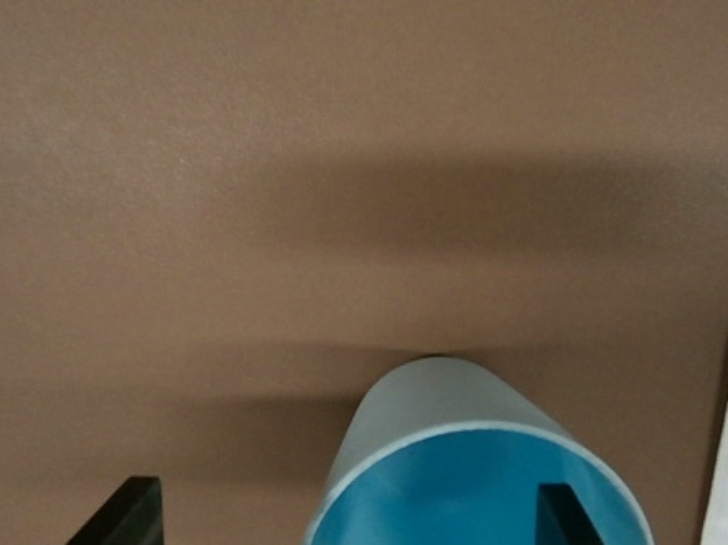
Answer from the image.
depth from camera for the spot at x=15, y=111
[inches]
7.9 in.

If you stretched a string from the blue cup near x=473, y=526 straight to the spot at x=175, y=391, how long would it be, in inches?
4.2 in.

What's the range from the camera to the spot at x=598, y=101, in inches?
7.7 in.

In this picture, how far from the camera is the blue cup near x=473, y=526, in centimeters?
20.4 cm.

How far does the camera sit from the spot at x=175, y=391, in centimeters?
21.2 cm.

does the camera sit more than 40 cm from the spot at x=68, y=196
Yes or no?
No.

